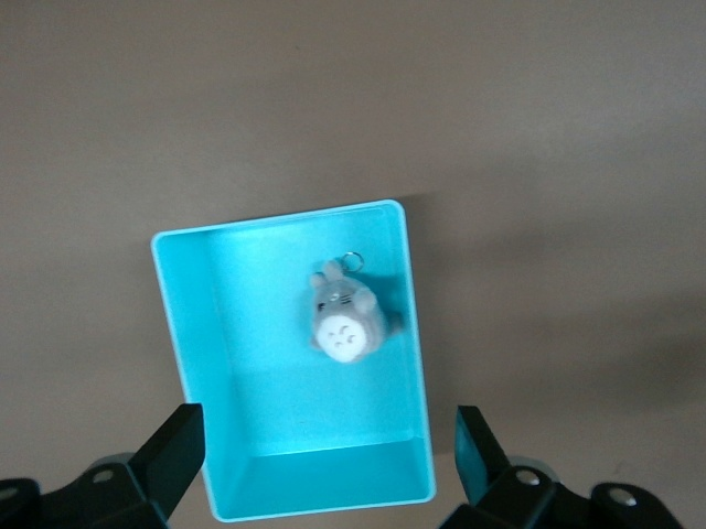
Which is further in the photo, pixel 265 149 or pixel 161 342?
pixel 161 342

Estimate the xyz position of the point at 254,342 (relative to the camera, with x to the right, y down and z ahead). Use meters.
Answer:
(-0.126, 0.090, 0.527)

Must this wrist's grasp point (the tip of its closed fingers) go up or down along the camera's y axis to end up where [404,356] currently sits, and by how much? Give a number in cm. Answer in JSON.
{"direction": "down", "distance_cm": 4.5}

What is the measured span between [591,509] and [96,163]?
55.7cm

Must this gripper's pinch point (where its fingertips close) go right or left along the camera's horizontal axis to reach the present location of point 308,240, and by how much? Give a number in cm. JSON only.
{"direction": "left", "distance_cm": 4.6}

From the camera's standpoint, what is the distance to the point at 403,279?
1.430ft

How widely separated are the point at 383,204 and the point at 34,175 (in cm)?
41.3

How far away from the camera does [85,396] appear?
0.544 metres

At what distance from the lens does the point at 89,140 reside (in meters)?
0.485

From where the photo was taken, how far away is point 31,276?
51.5cm

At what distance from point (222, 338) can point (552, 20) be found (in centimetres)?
52.1

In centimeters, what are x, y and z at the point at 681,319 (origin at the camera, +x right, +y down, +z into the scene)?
(39.4, 6.1, 51.4)

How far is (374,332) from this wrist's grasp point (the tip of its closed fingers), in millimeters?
286

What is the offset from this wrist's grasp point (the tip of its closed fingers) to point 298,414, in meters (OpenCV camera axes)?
(-0.064, 0.124, 0.380)

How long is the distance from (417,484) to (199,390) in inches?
10.26

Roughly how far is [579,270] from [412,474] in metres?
0.309

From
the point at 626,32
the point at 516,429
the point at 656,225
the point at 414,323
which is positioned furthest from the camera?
the point at 516,429

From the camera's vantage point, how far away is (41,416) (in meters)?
0.549

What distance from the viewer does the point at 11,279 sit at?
0.516m

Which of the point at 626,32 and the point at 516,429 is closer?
the point at 626,32

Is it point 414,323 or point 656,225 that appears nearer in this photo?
point 414,323

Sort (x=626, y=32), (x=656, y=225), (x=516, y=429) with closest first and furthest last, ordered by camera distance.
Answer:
(x=626, y=32) → (x=656, y=225) → (x=516, y=429)

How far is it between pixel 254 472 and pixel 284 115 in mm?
432

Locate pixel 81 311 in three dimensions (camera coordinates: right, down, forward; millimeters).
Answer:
(-339, 52, 523)

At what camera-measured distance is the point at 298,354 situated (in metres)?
0.529

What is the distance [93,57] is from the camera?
46.9 centimetres

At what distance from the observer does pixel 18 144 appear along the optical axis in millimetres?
487
